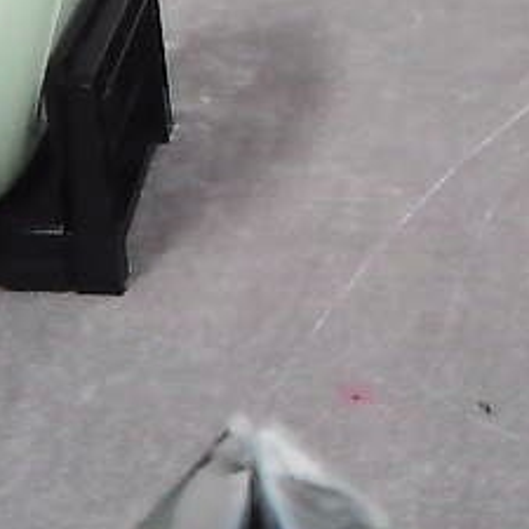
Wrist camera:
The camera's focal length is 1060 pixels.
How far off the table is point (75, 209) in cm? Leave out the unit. 3.1
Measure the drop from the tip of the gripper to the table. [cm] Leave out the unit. 11.8
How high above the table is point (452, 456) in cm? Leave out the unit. 0.0
